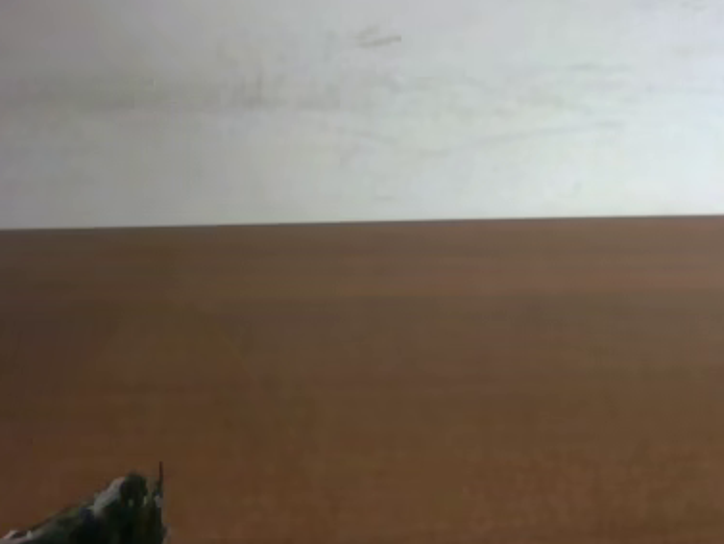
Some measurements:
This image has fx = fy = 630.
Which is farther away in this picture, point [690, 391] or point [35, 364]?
point [35, 364]
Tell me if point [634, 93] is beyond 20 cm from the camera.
yes
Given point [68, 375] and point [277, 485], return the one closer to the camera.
point [277, 485]
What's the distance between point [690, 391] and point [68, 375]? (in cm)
40.9
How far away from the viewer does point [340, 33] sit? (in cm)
56.5
